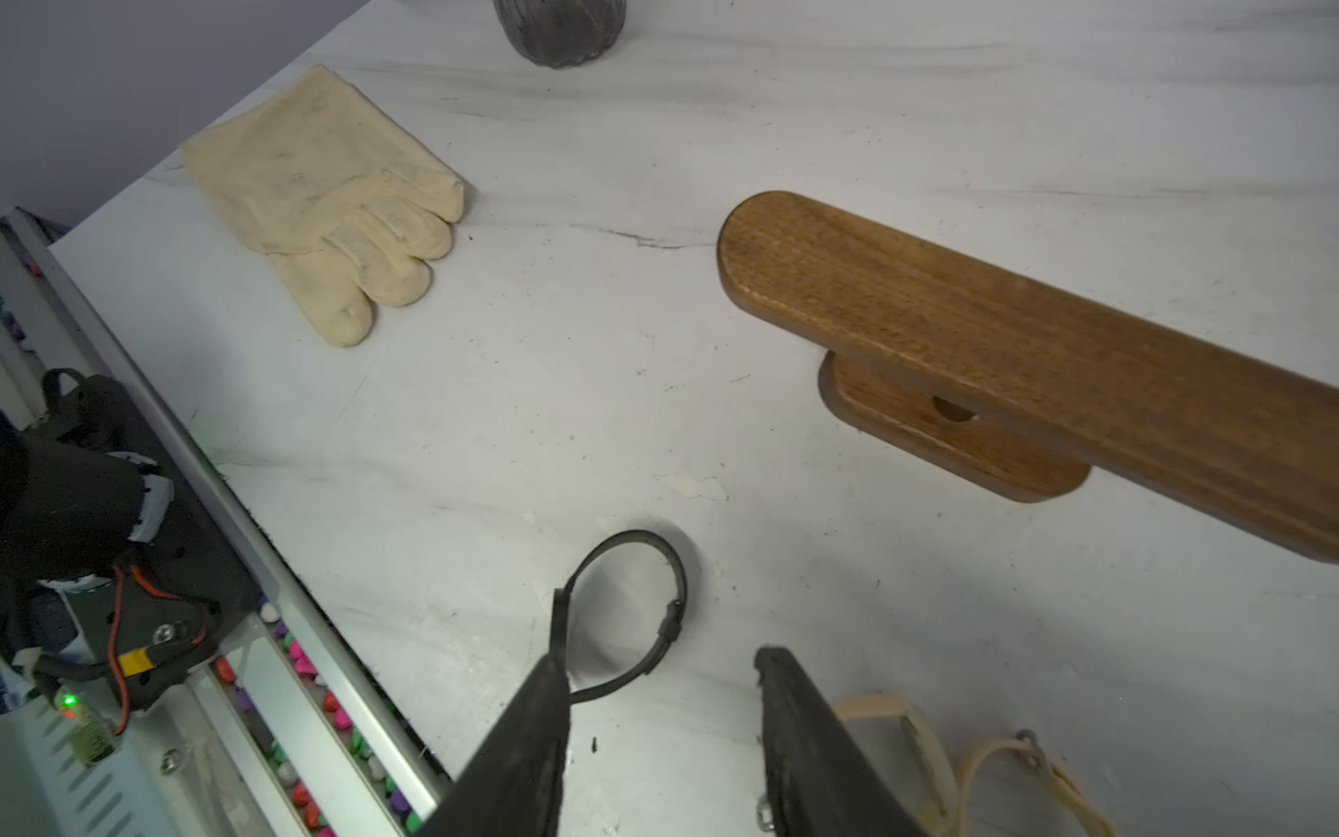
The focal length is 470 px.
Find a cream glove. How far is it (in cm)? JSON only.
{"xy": [326, 204], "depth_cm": 33.2}
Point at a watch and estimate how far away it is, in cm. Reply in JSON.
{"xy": [670, 623], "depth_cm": 21.9}
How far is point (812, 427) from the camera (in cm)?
25.7
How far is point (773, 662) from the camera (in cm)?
9.0
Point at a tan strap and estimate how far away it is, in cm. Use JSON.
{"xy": [873, 702], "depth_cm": 19.2}
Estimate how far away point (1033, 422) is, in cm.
17.2
